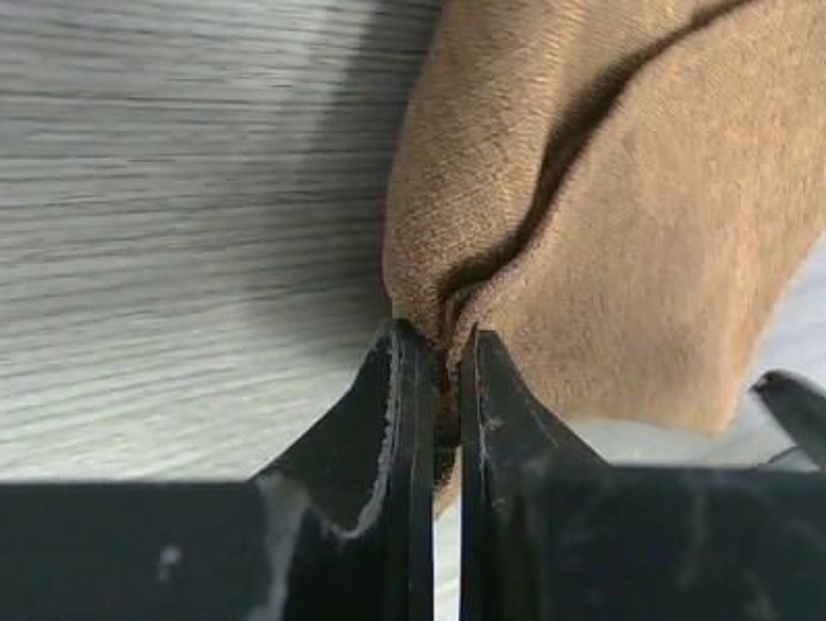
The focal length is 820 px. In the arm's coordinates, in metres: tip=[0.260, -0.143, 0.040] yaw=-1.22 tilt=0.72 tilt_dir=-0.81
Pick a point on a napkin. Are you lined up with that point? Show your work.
Napkin: pixel (729, 44)
Going straight down, the gripper lands at: (349, 256)
Gap right in the picture ≈ 0.110 m
Gap up in the picture ≈ 0.021 m
Picture right, in the arm's axes = (cos(yaw), sin(yaw)) = (cos(-1.22), sin(-1.22)) = (0.344, -0.939)
Picture up, in the arm's axes = (-sin(yaw), cos(yaw)) = (0.939, 0.344)
Move = gap right × picture right + gap up × picture up = 0.110 × (0.344, -0.939) + 0.021 × (0.939, 0.344) = (0.058, -0.096) m
Goal = tip + move = (0.260, -0.143) + (0.058, -0.096) = (0.318, -0.239) m
Length of the move = √(0.058² + (-0.096)²) = 0.112 m
Lined up (within 0.02 m)? 0.112 ≥ 0.02, so no
